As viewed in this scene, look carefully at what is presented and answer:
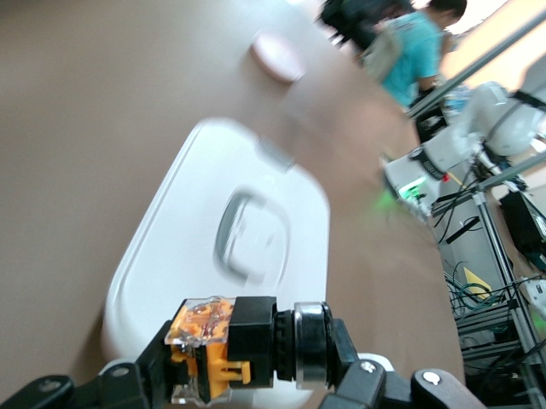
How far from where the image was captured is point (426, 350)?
2.516 ft

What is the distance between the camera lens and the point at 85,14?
2.068ft

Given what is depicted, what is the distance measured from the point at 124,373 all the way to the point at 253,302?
56 millimetres

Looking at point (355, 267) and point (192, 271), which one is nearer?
point (192, 271)

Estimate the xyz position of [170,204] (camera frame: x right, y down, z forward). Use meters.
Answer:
(-0.111, -0.004, 0.346)

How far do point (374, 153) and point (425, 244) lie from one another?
0.35 metres

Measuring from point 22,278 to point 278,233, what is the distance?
297mm

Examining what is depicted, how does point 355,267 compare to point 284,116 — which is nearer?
point 355,267

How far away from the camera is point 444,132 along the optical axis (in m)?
0.99

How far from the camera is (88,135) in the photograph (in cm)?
50.3

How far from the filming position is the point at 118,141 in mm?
530

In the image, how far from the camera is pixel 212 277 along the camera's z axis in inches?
13.29

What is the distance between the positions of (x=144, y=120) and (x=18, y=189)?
0.785ft

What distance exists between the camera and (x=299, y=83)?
3.514 feet

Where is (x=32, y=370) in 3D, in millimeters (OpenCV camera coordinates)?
(-248, 166, 335)

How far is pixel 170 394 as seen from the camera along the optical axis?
5.29 inches

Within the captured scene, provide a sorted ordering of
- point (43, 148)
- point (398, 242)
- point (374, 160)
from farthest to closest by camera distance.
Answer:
point (374, 160) → point (398, 242) → point (43, 148)

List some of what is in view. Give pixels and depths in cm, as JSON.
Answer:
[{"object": "switch", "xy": [243, 345], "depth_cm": 12.3}]
